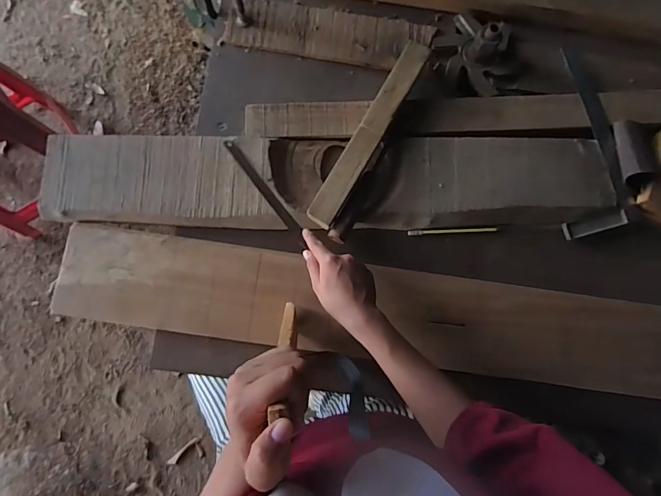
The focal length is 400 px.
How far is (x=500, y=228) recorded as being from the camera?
0.615 m

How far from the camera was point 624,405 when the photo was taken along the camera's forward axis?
1252mm

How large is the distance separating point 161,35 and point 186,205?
4.152ft

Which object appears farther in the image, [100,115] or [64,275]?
[100,115]

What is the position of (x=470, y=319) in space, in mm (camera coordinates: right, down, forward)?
(203, 104, 580)

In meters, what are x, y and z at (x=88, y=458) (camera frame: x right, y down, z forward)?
(-0.760, 0.661, 1.249)

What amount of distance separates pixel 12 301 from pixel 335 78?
1339 millimetres

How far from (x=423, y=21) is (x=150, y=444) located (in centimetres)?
139.0

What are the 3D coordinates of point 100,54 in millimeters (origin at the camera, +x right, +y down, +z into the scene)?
(-859, -723, 1490)

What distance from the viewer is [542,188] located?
0.606 meters

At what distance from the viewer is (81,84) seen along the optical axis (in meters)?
1.465

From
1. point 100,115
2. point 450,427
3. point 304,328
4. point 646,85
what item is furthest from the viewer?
point 100,115

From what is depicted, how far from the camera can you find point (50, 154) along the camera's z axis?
58.5 cm

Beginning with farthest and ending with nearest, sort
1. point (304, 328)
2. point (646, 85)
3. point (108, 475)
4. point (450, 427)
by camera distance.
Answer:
point (108, 475) → point (646, 85) → point (304, 328) → point (450, 427)

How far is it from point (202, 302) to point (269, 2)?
0.494m

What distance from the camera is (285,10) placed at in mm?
651

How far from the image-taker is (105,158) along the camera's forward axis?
23.18 inches

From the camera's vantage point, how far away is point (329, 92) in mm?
642

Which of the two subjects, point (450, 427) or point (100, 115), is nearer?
point (450, 427)

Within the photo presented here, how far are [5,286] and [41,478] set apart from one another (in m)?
0.621

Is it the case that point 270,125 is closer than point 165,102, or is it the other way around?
point 270,125

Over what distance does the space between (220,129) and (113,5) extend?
1.328 meters

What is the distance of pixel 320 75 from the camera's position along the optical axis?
2.114 feet
